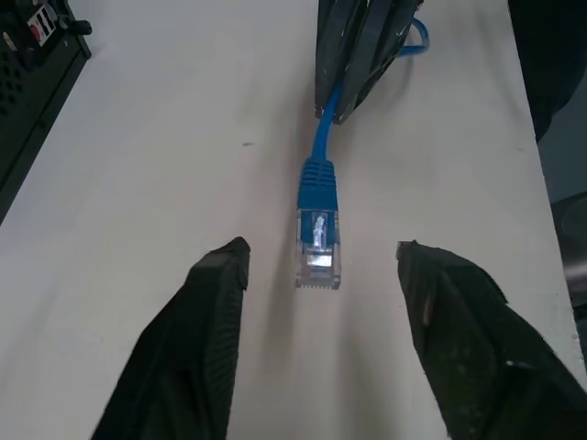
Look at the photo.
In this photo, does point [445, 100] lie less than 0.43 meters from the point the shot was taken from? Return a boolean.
True
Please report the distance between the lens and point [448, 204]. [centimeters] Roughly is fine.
~19 centimeters
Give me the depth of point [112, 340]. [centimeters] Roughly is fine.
~15 centimeters
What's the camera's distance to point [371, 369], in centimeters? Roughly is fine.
~14 centimeters
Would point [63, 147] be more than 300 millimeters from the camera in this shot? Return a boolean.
False
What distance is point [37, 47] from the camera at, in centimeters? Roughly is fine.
~22 centimeters
